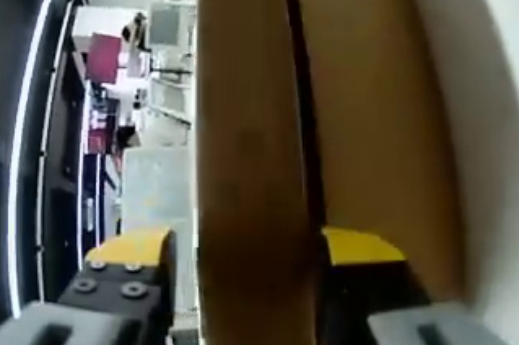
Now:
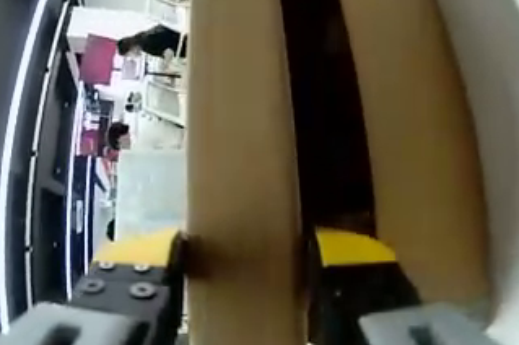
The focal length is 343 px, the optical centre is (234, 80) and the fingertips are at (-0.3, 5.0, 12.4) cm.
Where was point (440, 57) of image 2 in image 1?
[415, 56]
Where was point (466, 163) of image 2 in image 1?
[437, 161]
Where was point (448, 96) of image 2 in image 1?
[421, 93]
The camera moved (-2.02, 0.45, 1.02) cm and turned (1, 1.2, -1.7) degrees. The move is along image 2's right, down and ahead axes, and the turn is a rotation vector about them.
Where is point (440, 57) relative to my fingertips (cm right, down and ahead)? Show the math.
Match in image 1: (415, 56)
Lens distortion: too large to triangulate
Depth by eye ≈ 17.8 cm
Right of the camera ≈ 12.2 cm
Down from the camera ≈ -1.4 cm
Offset = (right, down, depth) − fingertips = (12.2, -1.4, 17.8) − (-0.3, 5.0, 12.4) = (12.5, -6.4, 5.4) cm
If I closed now, would that point be between the fingertips? no
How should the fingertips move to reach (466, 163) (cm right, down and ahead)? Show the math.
Match in image 1: (437, 161)
Lens distortion: too large to triangulate
Depth by eye ≈ 15.4 cm
Right of the camera ≈ 12.8 cm
Down from the camera ≈ 4.6 cm
Offset = (right, down, depth) − fingertips = (12.8, 4.6, 15.4) − (-0.3, 5.0, 12.4) = (13.1, -0.4, 3.0) cm
If I closed now, would that point be between the fingertips? no
